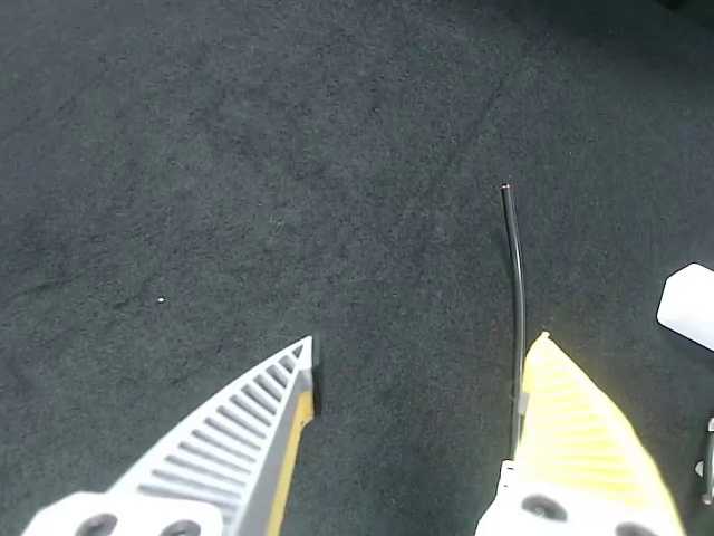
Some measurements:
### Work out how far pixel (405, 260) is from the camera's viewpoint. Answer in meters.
approximately 0.240 meters

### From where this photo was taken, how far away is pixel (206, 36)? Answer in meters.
approximately 0.274 meters

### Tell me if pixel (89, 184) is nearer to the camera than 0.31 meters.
yes

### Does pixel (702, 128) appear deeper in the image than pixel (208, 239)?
yes

